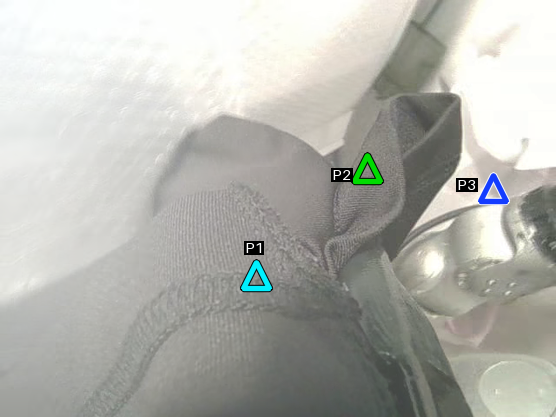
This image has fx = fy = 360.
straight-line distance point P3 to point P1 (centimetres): 39.1
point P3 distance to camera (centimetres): 37.6
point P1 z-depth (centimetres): 6.3
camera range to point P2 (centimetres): 8.8
